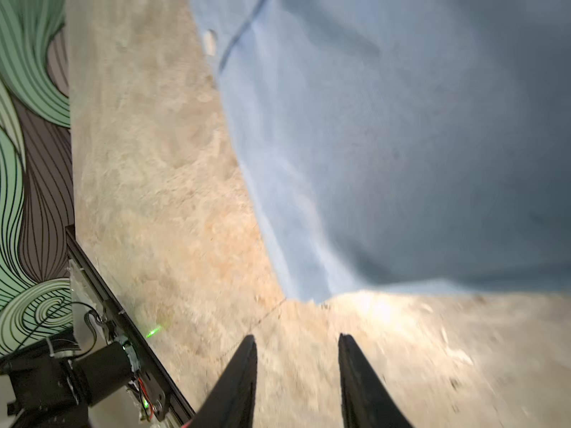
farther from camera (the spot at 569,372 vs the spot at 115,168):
the spot at 115,168
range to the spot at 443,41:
3.6 in
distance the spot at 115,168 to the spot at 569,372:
18.0 in
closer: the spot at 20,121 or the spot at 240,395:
the spot at 240,395
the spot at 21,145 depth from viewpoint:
17.2 in
